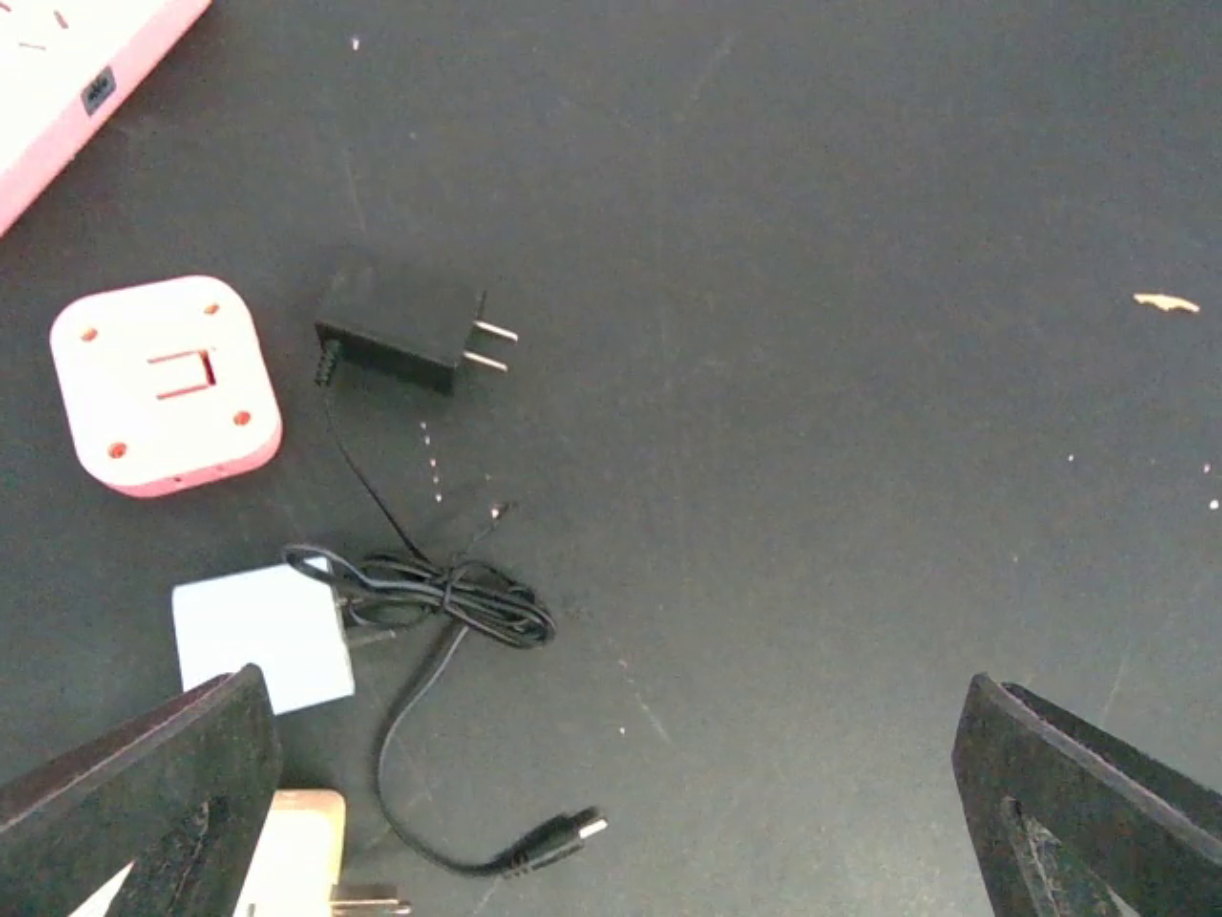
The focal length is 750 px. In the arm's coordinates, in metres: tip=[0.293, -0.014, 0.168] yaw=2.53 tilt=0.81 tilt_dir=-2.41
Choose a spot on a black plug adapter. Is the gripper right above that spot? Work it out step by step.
Black plug adapter: at (396, 319)
Spot straight below the gripper: (501, 725)
Gap right in the image ≈ -0.046 m
Gap up in the image ≈ 0.127 m
Image right, in the arm's axes = (cos(yaw), sin(yaw)) = (cos(2.53), sin(2.53)) = (-0.819, 0.574)
Image up, in the arm's axes = (-sin(yaw), cos(yaw)) = (-0.574, -0.819)
Move = gap right × image right + gap up × image up = -0.046 × (-0.819, 0.574) + 0.127 × (-0.574, -0.819) = (-0.035, -0.130) m
New position = tip + move = (0.293, -0.014) + (-0.035, -0.130) = (0.258, -0.144) m
Length of the move = √((-0.035)² + (-0.130)²) = 0.135 m
Lined up (within 0.02 m)? 0.135 ≥ 0.02, so no
